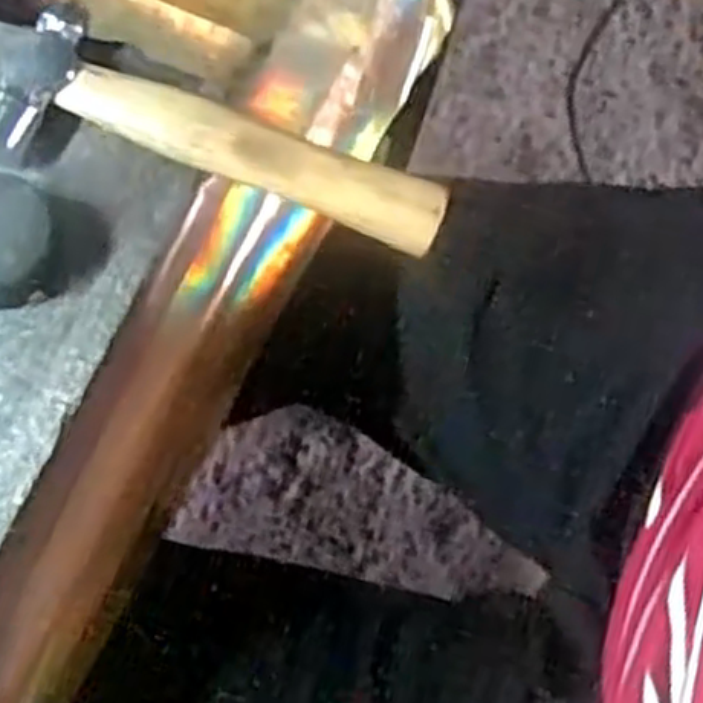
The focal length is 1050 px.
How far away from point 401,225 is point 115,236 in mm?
92

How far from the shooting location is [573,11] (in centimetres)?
108.1

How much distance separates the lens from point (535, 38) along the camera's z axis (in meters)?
1.072

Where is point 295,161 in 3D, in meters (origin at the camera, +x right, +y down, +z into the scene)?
(-0.018, -0.061, 0.333)

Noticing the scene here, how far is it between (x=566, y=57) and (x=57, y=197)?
2.762ft

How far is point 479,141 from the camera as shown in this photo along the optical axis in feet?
3.384

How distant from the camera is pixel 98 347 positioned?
323 millimetres

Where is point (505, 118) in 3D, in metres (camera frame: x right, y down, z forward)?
(0.151, -0.231, 1.040)

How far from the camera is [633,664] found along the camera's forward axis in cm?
32.1

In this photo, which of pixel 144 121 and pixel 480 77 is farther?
pixel 480 77

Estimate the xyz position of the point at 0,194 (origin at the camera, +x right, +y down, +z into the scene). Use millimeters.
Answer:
(-108, -48, 313)

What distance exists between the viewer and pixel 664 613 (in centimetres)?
32.1

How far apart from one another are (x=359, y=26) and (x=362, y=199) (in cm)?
14.7

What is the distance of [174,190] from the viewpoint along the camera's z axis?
34.2 centimetres

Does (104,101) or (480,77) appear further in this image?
(480,77)

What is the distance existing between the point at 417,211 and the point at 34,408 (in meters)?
0.134

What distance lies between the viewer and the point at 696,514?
0.332 m

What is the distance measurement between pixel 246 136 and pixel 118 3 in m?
0.136

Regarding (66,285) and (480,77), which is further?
(480,77)

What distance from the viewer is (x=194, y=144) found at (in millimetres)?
333

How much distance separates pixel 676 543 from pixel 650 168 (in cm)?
77.6
